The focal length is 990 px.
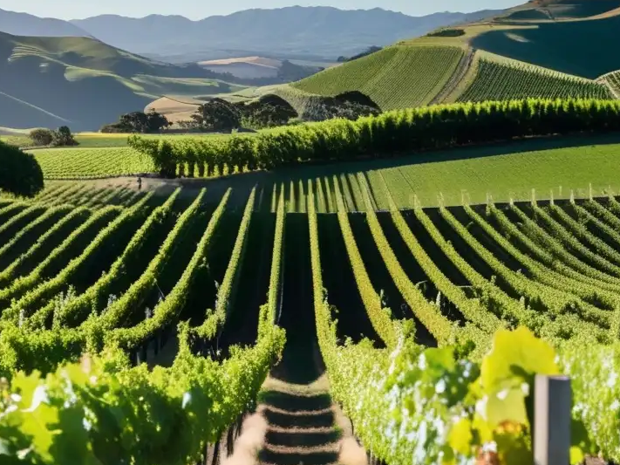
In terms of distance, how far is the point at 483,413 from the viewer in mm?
6473

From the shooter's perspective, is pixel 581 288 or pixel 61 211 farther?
pixel 61 211

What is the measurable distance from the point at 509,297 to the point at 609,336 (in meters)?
10.5

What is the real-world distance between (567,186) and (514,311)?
29642mm

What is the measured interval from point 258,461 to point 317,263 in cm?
2763

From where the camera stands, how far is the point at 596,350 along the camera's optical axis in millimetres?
14793

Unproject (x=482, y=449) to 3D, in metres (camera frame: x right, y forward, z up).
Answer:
(1.14, 6.54, -1.43)

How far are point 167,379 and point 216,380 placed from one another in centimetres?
210

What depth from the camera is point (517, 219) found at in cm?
5555

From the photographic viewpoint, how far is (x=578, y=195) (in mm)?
61428

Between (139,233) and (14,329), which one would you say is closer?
(14,329)

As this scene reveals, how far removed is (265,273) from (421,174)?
2132 cm

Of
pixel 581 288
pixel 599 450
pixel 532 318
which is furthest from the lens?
pixel 581 288

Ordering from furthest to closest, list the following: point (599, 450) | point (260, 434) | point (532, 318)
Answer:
point (532, 318) > point (260, 434) > point (599, 450)

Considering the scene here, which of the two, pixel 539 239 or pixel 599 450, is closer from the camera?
pixel 599 450

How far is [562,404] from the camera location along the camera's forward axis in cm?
514

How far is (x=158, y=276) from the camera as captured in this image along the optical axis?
156 ft

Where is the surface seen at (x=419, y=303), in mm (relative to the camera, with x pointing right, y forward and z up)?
(4370, 39640, -2830)

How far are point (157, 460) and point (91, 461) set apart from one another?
15.2 ft

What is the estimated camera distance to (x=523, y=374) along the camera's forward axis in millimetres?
6234

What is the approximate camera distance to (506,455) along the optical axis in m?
6.34

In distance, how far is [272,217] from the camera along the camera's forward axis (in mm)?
59463

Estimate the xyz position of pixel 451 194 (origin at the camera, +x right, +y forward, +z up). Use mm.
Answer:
(9030, 63049, 2397)
